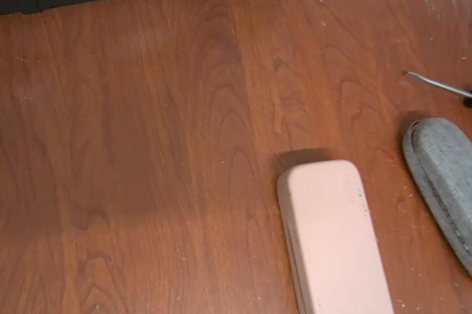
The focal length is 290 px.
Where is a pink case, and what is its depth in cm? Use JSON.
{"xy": [331, 238], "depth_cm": 24.5}
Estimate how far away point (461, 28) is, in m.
0.34
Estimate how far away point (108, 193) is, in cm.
25.6
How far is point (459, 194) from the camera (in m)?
0.26
